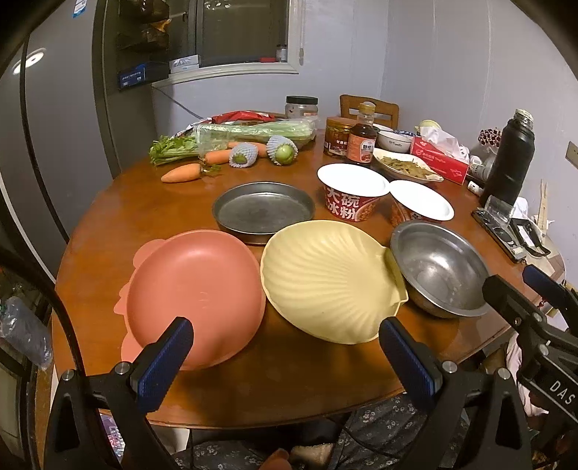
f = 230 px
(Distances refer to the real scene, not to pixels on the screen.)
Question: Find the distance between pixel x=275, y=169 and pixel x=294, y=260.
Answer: 27.8 cm

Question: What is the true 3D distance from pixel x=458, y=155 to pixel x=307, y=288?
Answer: 59.8 cm

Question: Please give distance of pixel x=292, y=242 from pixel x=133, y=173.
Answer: 48.6 cm

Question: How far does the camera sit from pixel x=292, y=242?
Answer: 24.4 cm

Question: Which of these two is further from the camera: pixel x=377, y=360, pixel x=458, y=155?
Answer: Pixel x=458, y=155

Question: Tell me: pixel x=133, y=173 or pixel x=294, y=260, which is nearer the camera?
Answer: Pixel x=294, y=260

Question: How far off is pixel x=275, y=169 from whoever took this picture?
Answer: 45.6 cm

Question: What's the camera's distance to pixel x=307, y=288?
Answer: 21.1 cm

